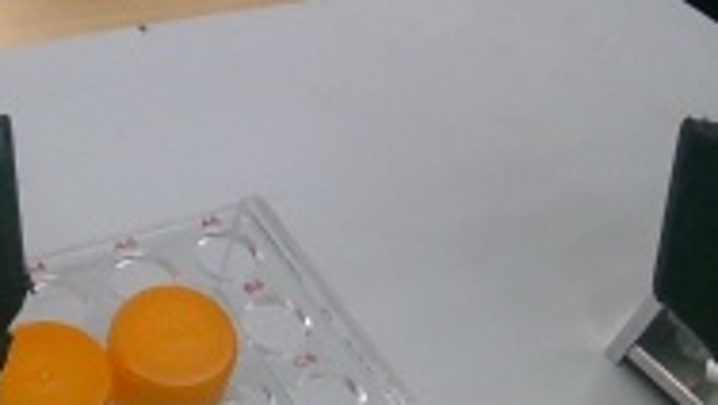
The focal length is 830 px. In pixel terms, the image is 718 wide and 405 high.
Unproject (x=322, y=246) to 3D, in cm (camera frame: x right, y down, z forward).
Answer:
(-1.5, 1.7, 33.2)

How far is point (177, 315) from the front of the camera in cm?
13.4

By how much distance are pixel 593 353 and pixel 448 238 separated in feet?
0.232

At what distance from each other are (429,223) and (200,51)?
0.143 metres

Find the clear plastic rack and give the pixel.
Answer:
(288, 364)

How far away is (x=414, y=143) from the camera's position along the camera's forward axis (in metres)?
0.399

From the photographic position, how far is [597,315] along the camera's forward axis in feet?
1.149

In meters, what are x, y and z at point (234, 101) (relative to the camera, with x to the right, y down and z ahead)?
(-0.058, -0.047, 0.381)

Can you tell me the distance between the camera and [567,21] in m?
0.540

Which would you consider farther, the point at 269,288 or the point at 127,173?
the point at 127,173

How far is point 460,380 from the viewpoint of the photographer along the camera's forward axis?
0.303m

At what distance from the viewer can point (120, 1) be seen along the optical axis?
45.5 cm

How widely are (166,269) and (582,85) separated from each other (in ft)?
1.107

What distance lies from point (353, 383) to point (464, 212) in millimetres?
184

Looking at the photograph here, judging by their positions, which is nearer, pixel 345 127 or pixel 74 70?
pixel 74 70

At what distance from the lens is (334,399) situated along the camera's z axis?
0.195m

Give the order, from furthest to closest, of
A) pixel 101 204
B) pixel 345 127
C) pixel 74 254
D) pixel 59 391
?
pixel 345 127 > pixel 101 204 > pixel 74 254 > pixel 59 391

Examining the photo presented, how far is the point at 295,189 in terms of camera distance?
1.150 feet
